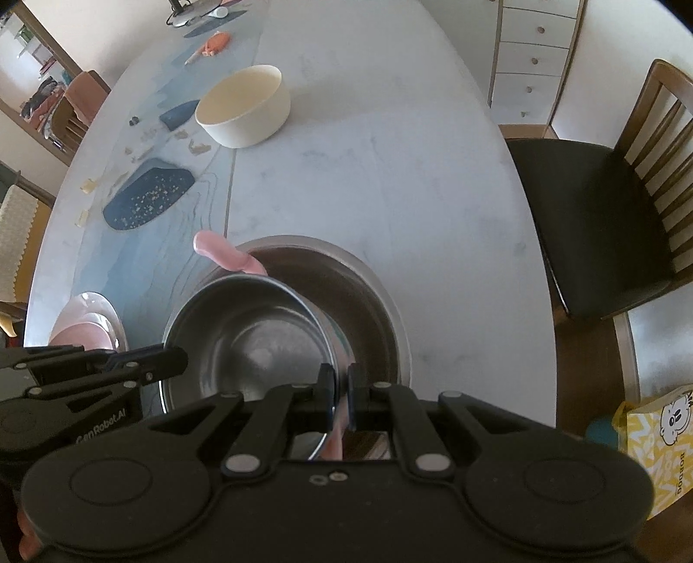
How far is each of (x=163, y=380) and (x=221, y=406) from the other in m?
0.115

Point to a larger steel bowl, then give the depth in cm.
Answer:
(368, 295), 18.7 cm

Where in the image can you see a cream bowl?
(245,108)

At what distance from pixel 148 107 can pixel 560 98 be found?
1.346 meters

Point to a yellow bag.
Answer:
[658, 442]

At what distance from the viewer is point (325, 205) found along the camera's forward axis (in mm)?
300

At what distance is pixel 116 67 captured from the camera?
86.4cm

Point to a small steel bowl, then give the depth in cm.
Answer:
[251,338], 19.3 cm

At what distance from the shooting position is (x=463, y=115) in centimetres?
29.9

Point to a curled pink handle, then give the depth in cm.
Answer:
(221, 253), 18.0 cm

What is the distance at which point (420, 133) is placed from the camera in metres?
0.303

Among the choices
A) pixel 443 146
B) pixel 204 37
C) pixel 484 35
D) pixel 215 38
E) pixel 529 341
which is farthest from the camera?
pixel 484 35

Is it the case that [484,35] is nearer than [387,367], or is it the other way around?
[387,367]

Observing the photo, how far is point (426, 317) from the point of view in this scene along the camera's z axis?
9.77 inches

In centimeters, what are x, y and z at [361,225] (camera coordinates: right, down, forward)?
(1.9, -6.3, 28.5)

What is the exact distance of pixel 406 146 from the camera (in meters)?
0.301

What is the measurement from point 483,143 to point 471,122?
0.108 ft

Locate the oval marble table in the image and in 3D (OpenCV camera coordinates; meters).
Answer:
(368,165), at (0.029, -0.130, 0.303)

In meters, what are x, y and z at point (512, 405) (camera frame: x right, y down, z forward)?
(0.133, 0.084, 0.212)

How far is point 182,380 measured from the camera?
180mm

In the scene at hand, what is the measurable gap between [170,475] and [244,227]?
0.292 metres

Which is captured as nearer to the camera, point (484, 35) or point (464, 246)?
point (464, 246)

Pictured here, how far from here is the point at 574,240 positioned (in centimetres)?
52.6
